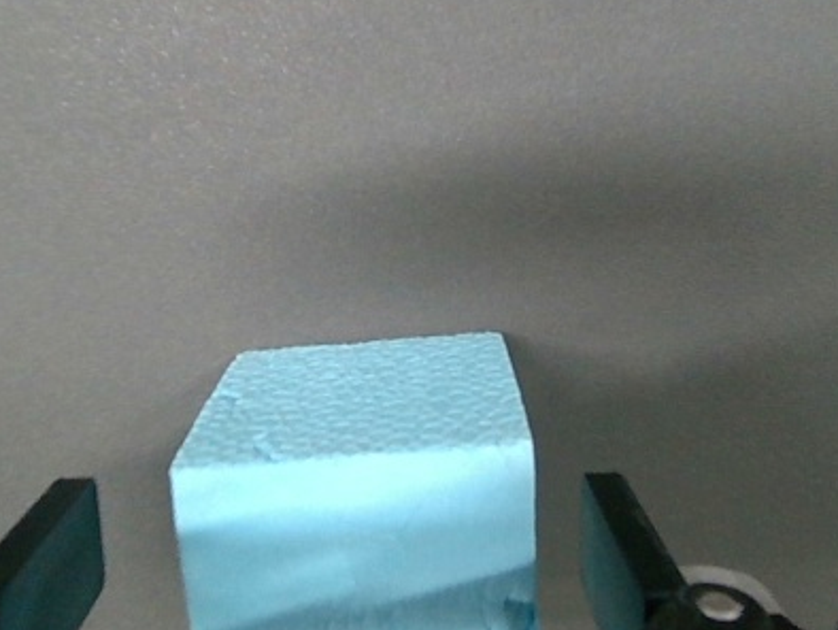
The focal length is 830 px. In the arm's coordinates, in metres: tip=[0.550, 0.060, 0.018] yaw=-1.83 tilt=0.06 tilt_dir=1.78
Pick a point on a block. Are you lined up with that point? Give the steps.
Block: at (354, 484)
Where the gripper would land: (344, 529)
Error right in the picture: about 0.006 m
Error up in the picture: about 0.027 m
Picture right, in the arm's axes = (cos(yaw), sin(yaw)) = (cos(-1.83), sin(-1.83)) = (-0.256, -0.967)
Picture up, in the arm's axes = (-sin(yaw), cos(yaw)) = (0.967, -0.256)
Move = error right * picture right + error up * picture up = 0.006 * (-0.256, -0.967) + 0.027 * (0.967, -0.256) = (0.025, -0.013) m
New position = tip + move = (0.550, 0.060) + (0.025, -0.013) = (0.575, 0.047) m
Distance to move = sqrt(0.025^2 + (-0.013)^2) = 0.028 m
Lined up (within 0.02 m)? 0.028 >= 0.02, so no
